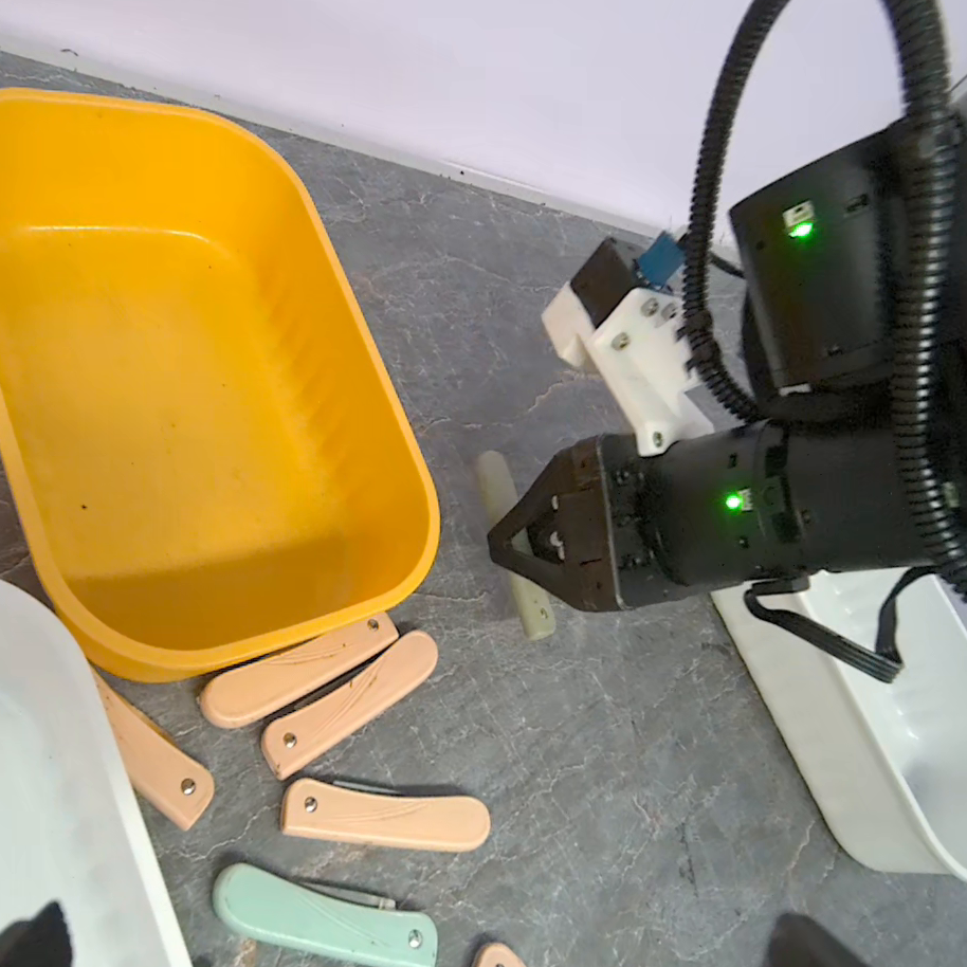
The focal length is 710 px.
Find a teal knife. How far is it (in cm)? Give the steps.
Position in the image: (345, 925)
Edge pixels: (213, 893), (436, 948)
Apparent size = √((436 - 213)² + (948 - 893)²) = 230 px
Physical size ≈ 9.7 cm
Distance = focal length × physical size / apparent size = 710 × 9.7 / 230 = 29.9 cm
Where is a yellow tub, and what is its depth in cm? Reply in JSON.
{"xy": [204, 436], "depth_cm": 34.8}
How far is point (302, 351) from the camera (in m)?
0.368
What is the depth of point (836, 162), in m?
0.186
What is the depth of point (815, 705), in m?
0.434
